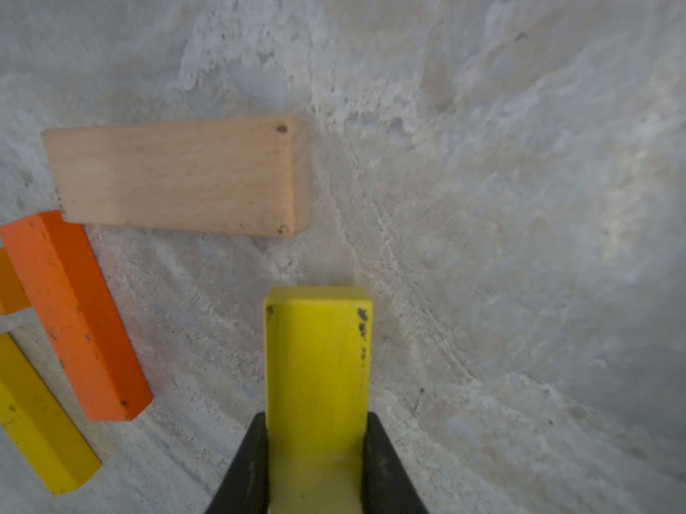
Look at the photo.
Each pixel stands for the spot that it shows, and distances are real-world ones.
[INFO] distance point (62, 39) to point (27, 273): 8 cm
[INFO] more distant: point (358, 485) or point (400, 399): point (400, 399)
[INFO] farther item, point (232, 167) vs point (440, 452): point (440, 452)
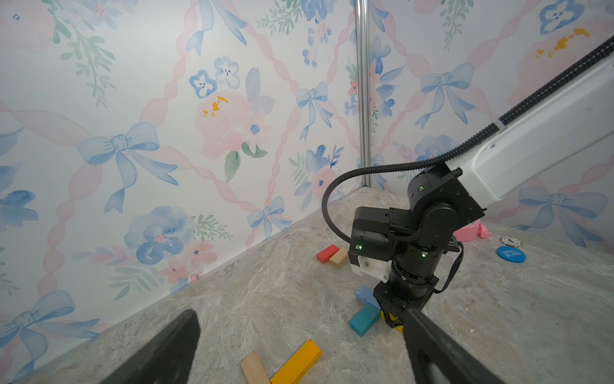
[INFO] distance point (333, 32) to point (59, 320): 105 cm
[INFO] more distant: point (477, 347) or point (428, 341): point (477, 347)
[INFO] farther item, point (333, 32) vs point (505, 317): point (333, 32)
